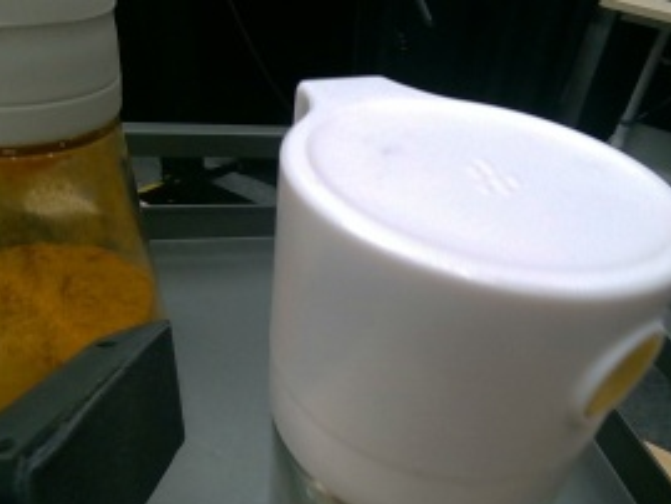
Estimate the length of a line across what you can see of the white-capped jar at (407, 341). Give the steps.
True span ≈ 5.7 cm
Opposite edges: (270, 334), (653, 355)
Span in the image = sqrt((653 - 270)^2 + (355 - 334)^2) = 384 px
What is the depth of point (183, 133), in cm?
26.0
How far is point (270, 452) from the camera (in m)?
0.20
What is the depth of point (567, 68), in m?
2.06
